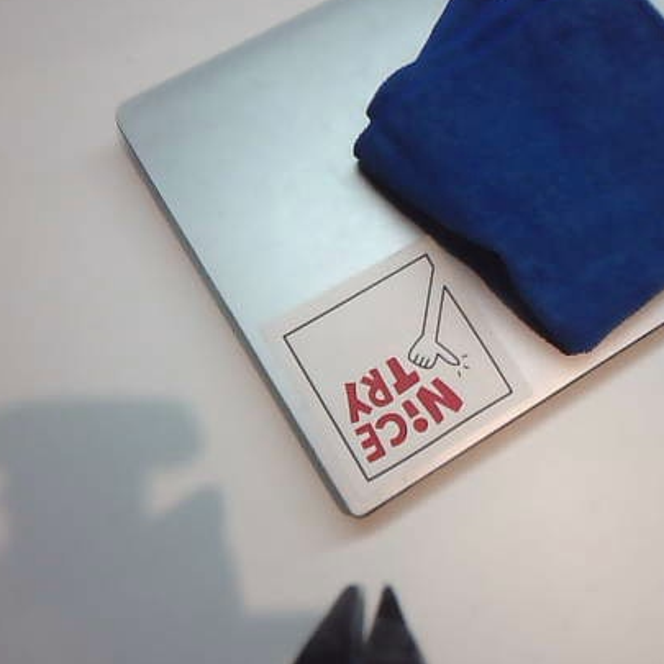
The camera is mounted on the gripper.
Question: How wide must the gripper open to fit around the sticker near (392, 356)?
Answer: 0.09 m

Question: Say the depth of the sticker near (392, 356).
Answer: 0.34 m

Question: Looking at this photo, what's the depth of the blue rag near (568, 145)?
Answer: 0.34 m

